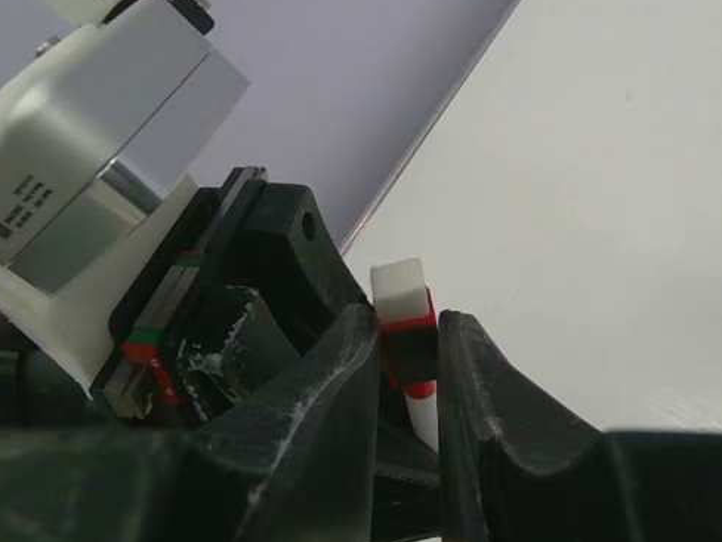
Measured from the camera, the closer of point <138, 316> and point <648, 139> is point <138, 316>.
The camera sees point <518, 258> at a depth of 20.2 inches.
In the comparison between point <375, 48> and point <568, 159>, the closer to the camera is point <568, 159>.
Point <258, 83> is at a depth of 24.1 inches.
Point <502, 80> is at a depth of 24.6 inches.
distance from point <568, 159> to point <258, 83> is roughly 11.8 inches
